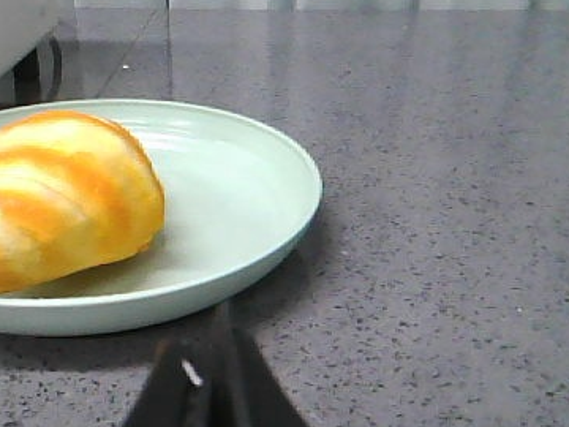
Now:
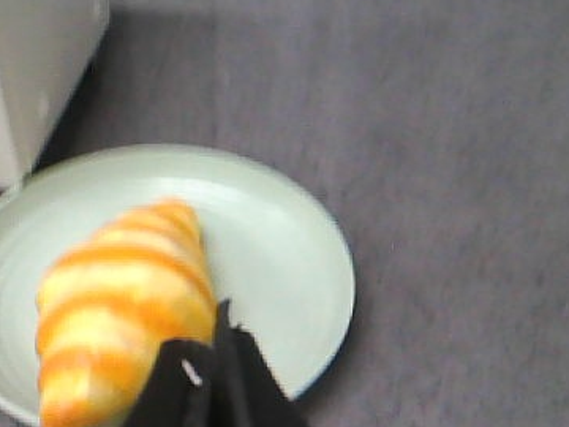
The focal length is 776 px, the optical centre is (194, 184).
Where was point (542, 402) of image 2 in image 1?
[553, 299]
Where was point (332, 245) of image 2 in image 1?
[295, 163]
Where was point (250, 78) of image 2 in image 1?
[204, 78]
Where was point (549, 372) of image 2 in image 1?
[555, 274]
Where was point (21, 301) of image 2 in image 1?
out of view
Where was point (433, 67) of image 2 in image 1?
[393, 69]
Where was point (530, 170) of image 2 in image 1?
[504, 129]
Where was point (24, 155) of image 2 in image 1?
out of view
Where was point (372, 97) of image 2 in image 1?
[332, 88]
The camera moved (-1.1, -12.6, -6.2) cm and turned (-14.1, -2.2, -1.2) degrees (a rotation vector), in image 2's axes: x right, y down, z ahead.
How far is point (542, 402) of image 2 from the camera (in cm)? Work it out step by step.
Match in image 1: (553, 299)
Lens distortion: small
Corrected for the turn = (553, 299) rotated by (14.1, 2.2, 1.2) degrees = (587, 115)
Parallax in y = 115 - 402 = -287 px
Pixels from centre = 115 - 184 = -69 px
Depth = (focal length * move down - pixels from centre * move ahead) / parallax = (776 * (-12.6) - (-69) * (-6.2)) / (-287) = (-9777.6 - 427.8) / (-287) = -10205.4 / (-287) = 35.6 cm
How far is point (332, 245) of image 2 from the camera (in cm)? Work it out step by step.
Match in image 1: (295, 163)
Lens distortion: small
Corrected for the turn = (295, 163) rotated by (14.1, 2.2, 1.2) degrees = (333, -32)
Parallax in y = -32 - 245 = -277 px
Pixels from centre = -32 - 184 = -216 px
Depth = (focal length * move down - pixels from centre * move ahead) / parallax = (776 * (-12.6) - (-216) * (-6.2)) / (-277) = (-9777.6 - 1339.2) / (-277) = -11116.8 / (-277) = 40.1 cm
